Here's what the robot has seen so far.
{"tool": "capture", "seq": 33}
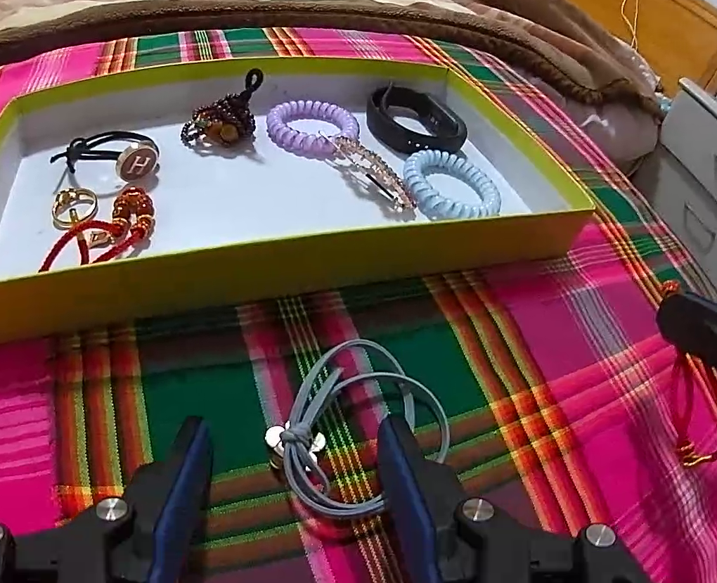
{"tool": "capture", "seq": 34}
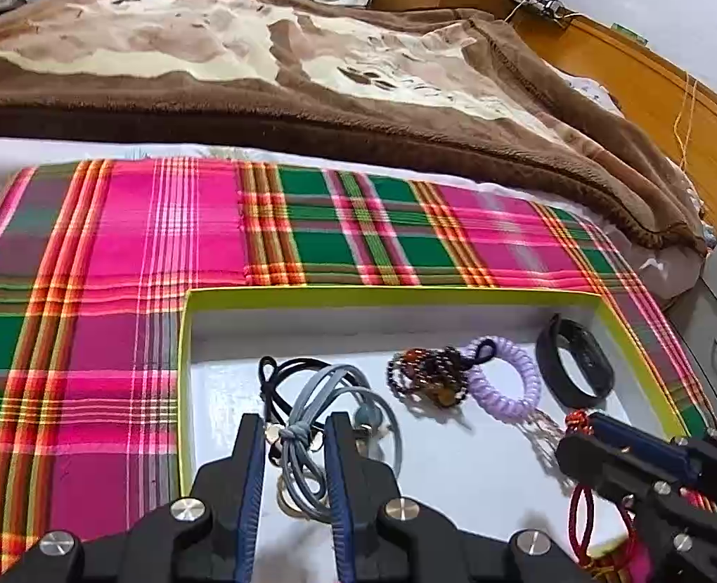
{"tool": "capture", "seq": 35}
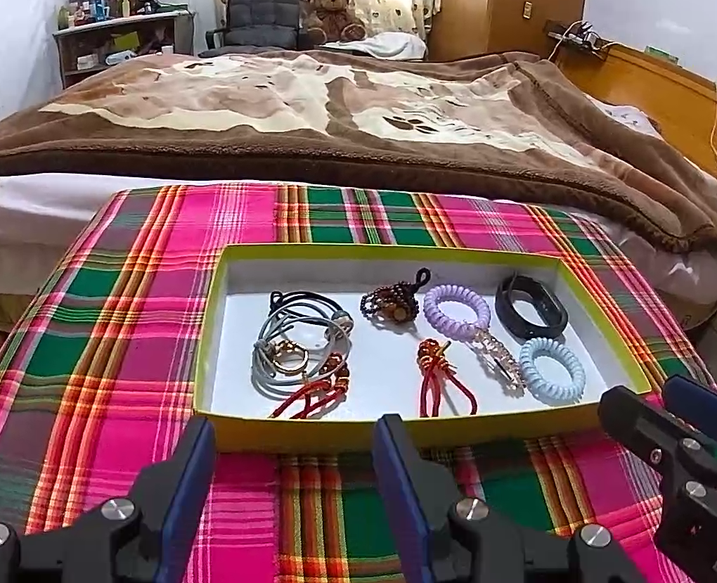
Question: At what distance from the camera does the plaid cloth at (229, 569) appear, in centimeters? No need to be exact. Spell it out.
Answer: fifteen centimetres

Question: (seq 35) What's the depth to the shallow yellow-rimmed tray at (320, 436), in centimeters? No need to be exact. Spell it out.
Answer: twenty centimetres

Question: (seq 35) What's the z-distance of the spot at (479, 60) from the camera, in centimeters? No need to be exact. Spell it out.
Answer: one hundred seventy-three centimetres

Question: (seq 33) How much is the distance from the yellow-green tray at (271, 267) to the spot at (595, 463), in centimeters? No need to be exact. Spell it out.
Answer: fourteen centimetres

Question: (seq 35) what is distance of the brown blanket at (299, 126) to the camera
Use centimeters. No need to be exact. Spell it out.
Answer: seventy-nine centimetres

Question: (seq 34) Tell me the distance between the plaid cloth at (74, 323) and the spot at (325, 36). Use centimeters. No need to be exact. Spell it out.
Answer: one hundred fifteen centimetres

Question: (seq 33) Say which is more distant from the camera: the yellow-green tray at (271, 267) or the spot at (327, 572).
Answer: the yellow-green tray at (271, 267)

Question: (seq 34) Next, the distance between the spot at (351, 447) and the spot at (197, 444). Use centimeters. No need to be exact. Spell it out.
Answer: nine centimetres

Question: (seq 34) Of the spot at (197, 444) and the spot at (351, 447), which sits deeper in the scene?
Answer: the spot at (197, 444)

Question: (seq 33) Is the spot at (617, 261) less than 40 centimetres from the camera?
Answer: yes

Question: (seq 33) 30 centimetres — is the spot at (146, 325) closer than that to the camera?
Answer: yes

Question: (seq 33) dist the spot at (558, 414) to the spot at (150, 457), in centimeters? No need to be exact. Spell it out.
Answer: fourteen centimetres

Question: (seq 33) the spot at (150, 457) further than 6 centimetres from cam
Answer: yes

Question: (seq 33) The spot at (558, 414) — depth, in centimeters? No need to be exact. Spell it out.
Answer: fifteen centimetres

